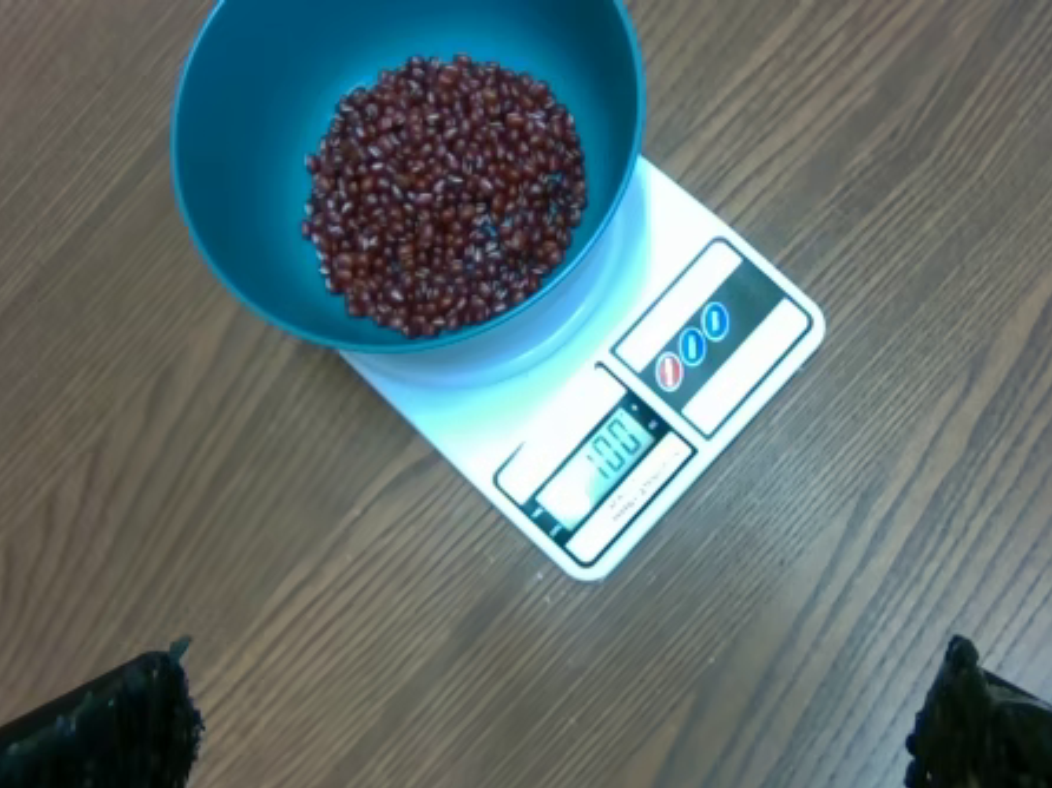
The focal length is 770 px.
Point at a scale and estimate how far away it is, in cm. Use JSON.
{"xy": [583, 404], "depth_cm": 32.1}
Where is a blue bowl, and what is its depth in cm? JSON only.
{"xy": [286, 55], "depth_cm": 30.1}
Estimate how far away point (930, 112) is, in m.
0.34
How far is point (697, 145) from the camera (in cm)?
35.4
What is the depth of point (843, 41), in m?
0.35
